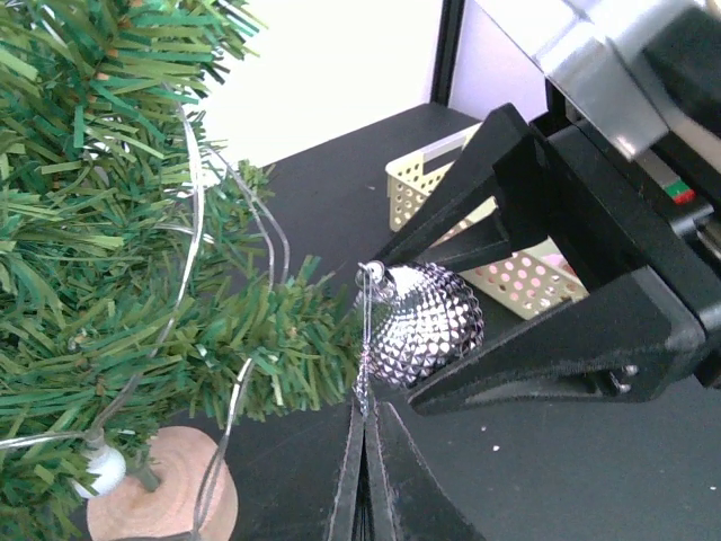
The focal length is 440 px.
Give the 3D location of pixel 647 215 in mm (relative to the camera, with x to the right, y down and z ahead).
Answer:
(72, -15, 110)

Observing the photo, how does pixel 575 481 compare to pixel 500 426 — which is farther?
pixel 500 426

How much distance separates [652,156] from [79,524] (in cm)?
38.2

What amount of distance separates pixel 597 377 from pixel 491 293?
0.320m

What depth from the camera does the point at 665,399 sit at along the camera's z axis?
380 millimetres

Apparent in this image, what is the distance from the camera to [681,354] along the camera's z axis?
10.0cm

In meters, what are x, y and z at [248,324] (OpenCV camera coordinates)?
(-0.035, 0.016, 0.138)

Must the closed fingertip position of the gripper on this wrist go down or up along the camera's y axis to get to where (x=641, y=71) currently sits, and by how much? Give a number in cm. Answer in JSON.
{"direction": "up", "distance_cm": 6.5}

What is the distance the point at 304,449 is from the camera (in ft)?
1.117

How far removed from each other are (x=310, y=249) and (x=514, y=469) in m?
0.309

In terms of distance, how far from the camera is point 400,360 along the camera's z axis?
142mm

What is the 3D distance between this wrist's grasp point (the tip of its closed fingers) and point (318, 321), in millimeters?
67

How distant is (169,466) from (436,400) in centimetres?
22.0

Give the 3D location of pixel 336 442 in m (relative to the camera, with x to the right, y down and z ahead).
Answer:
(-0.004, 0.028, 0.072)

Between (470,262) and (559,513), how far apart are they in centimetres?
23.6

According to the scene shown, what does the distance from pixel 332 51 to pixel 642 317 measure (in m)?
0.682

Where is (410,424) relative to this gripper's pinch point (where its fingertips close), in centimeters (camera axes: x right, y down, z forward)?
(3.9, 8.9, 26.2)

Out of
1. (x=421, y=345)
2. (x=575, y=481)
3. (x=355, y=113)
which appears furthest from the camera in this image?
(x=355, y=113)

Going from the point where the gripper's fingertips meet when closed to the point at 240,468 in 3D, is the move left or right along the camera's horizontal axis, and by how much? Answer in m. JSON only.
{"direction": "left", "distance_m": 0.091}

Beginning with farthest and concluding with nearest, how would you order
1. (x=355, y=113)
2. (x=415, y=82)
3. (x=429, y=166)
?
(x=415, y=82) > (x=355, y=113) > (x=429, y=166)

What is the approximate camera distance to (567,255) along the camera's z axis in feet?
0.560

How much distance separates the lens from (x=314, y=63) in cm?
66.6

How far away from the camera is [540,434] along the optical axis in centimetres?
35.3

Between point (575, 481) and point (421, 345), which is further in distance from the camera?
point (575, 481)

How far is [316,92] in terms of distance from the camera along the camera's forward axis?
2.288 feet

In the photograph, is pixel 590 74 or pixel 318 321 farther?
pixel 318 321

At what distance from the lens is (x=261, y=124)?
0.659 m
